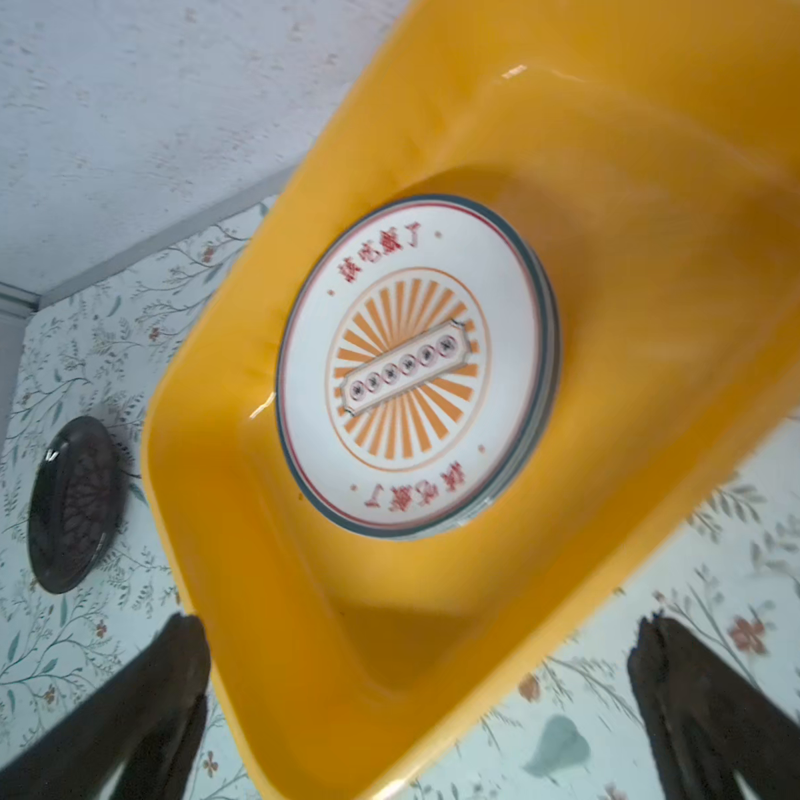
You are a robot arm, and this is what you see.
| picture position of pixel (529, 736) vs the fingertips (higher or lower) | lower |
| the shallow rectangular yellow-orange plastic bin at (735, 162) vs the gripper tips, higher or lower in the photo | higher |
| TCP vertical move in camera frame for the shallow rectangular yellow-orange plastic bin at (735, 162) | up |
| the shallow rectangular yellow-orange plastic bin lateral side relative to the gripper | right |
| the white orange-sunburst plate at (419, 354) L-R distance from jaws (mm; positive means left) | 4 |
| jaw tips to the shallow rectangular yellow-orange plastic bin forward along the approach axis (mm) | 162 |
